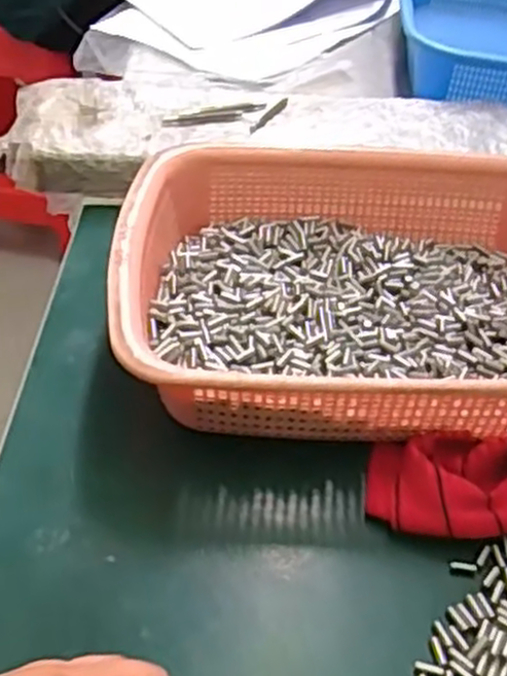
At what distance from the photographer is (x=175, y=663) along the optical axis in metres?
0.358

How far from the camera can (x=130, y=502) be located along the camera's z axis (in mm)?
419

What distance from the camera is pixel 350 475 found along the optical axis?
438 millimetres

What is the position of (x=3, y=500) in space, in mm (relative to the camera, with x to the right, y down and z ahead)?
(-127, 82, 409)

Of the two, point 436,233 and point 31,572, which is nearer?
point 31,572

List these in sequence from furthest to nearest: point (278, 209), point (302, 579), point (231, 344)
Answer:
point (278, 209) > point (231, 344) > point (302, 579)

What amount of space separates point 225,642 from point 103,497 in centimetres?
10.2

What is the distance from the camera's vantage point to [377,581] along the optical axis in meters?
0.390

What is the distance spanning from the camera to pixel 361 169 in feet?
1.755

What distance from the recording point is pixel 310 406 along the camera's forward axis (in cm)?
40.9

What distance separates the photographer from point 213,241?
0.524 m

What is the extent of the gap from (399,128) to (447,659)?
0.418 meters

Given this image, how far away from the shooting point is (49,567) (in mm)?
388

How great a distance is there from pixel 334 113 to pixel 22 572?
0.427m

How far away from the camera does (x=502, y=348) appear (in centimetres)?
47.8

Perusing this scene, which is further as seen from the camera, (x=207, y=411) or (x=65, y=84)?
(x=65, y=84)

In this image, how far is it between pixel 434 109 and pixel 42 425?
41.7cm

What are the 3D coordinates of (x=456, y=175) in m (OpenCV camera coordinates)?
(0.140, -0.112, 0.535)

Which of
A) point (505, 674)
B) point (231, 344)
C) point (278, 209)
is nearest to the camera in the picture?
point (505, 674)

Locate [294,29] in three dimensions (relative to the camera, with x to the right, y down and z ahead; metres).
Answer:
(0.044, -0.325, 0.827)

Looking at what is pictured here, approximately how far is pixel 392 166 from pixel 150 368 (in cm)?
24.6

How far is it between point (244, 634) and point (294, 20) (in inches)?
25.71

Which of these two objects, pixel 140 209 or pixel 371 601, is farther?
pixel 140 209
